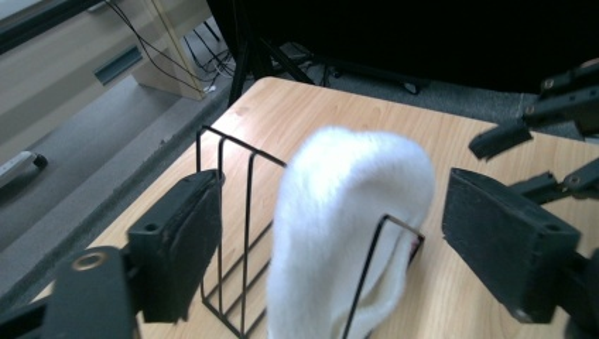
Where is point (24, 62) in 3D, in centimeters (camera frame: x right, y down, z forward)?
(-90.8, -35.3, 100.5)

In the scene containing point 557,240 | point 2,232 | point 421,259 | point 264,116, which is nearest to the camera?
point 557,240

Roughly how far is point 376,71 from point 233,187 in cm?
120.8

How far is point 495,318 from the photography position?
0.889 ft

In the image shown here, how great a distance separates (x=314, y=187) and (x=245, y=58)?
4.357 ft

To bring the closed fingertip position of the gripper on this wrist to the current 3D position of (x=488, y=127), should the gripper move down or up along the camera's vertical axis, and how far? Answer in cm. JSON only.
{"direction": "up", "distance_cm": 6.4}

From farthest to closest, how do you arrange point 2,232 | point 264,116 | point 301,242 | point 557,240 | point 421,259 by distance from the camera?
point 2,232 > point 264,116 > point 421,259 > point 301,242 > point 557,240

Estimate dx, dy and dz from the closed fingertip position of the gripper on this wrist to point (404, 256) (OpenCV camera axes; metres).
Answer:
(0.079, 0.066, 0.145)

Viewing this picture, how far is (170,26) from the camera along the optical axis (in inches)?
54.68

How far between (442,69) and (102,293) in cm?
142.3

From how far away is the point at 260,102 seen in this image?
540mm

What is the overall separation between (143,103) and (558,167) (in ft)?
6.005

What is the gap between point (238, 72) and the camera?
1364 millimetres

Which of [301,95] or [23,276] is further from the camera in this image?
[23,276]

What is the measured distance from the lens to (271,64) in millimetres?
1492

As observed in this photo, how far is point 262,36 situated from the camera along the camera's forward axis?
54.82 inches

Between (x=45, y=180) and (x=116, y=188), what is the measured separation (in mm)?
424

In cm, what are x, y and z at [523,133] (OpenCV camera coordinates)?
(16.2, -2.6, 22.1)

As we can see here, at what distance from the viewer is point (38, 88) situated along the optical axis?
1.056m

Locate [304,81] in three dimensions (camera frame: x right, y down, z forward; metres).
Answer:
(0.021, -0.405, 1.400)

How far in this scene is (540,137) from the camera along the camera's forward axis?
386 millimetres

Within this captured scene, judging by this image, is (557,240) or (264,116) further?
(264,116)

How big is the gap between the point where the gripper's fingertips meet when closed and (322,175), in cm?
2.8

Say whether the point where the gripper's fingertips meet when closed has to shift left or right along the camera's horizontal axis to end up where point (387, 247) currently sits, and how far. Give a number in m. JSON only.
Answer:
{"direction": "right", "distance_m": 0.060}

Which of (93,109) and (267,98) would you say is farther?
(93,109)

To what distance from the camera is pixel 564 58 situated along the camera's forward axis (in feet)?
3.299

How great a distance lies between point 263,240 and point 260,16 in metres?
1.288
